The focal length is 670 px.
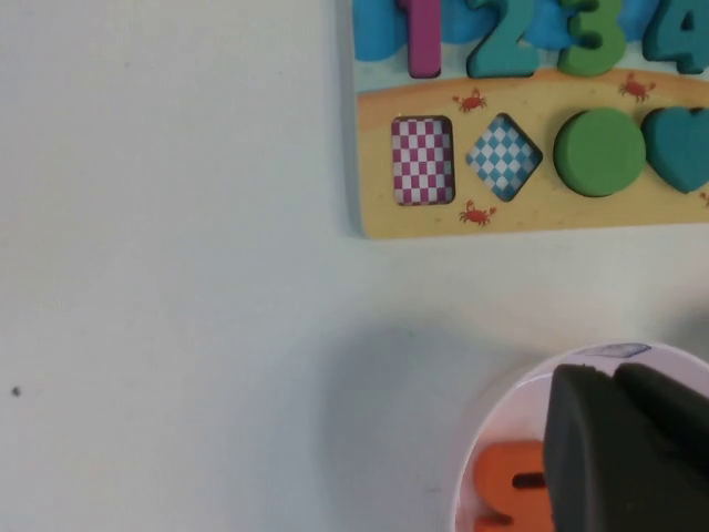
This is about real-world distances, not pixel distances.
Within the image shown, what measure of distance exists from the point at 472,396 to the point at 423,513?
0.153ft

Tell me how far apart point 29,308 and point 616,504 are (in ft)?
0.709

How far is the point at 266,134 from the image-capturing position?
252 mm

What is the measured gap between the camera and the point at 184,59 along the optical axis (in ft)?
0.819

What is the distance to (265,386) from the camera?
24.5 cm

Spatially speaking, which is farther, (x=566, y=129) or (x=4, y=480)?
(x=566, y=129)

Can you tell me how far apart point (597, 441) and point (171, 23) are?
22.2 centimetres

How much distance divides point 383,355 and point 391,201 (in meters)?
0.058

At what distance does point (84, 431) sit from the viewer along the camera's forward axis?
235 mm

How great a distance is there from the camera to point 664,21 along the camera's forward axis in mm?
266

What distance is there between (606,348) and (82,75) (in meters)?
0.206

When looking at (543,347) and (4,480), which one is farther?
(543,347)

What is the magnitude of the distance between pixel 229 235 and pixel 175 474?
0.087 meters

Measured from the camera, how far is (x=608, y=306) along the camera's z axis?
0.266m

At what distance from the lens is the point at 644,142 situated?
0.859ft

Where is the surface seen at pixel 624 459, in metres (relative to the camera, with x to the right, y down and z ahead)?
(0.032, 0.022, 0.081)

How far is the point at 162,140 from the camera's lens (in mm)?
246

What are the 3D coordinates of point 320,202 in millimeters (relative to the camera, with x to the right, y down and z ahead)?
(-13, -27, 253)

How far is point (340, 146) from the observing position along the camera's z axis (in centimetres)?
25.6

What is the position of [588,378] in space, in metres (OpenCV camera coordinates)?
(0.036, 0.017, 0.106)
